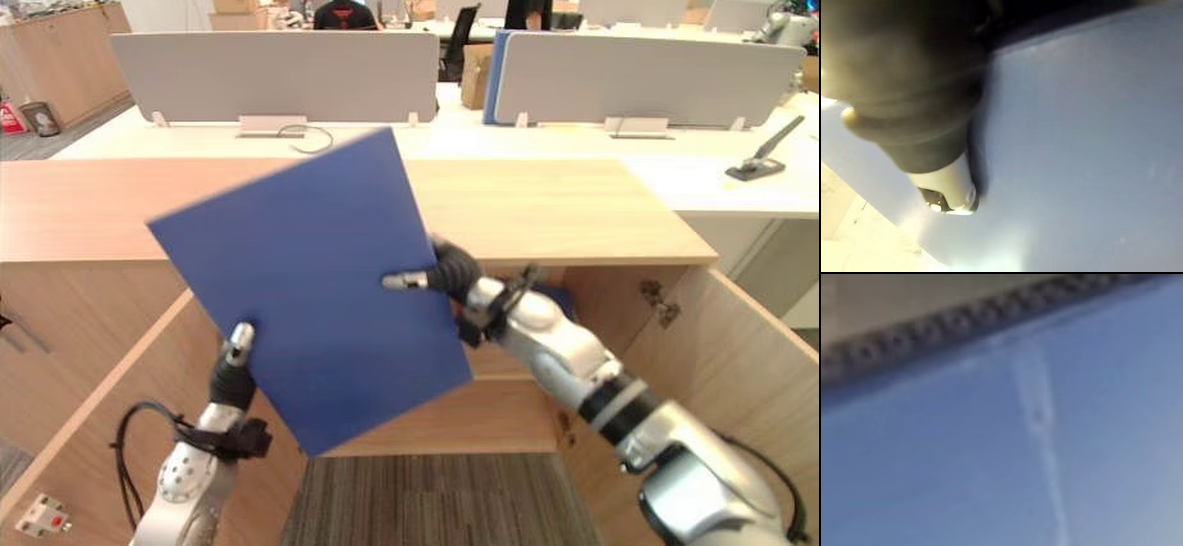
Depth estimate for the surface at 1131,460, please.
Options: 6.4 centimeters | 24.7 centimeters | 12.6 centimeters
6.4 centimeters
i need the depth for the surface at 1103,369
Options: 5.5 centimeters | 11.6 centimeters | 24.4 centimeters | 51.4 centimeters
5.5 centimeters
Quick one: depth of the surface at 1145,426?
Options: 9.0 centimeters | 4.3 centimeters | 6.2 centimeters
6.2 centimeters
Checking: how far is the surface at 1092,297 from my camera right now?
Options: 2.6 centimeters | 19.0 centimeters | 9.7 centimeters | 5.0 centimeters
5.0 centimeters
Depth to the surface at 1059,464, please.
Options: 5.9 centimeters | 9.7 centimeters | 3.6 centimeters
5.9 centimeters
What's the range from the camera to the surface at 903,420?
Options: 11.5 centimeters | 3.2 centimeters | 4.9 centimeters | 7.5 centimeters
4.9 centimeters
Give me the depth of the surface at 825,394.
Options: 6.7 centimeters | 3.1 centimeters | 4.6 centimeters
4.6 centimeters
